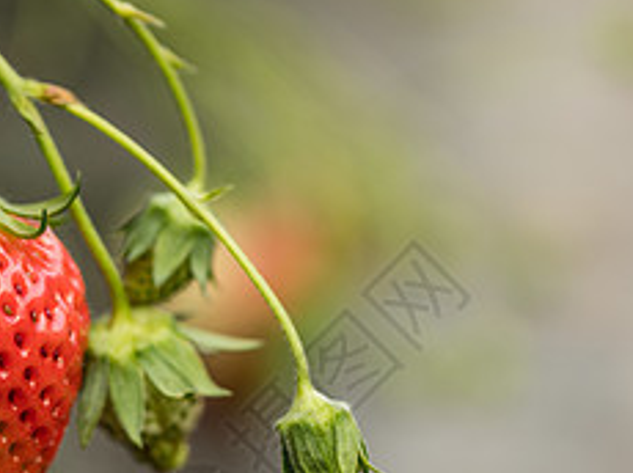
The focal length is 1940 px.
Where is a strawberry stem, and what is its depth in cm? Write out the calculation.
Location: (199, 213)
Edge pixels: (39, 83), (309, 386)
Size in pixels = √((309 − 39)² + (386 − 83)²) = 406 px
Physical size ≈ 4.9 cm
Distance = focal length × physical size / size in pixels = 1940 × 4.9 / 406 = 23.4 cm
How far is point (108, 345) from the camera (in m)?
0.248
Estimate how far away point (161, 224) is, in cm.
25.9
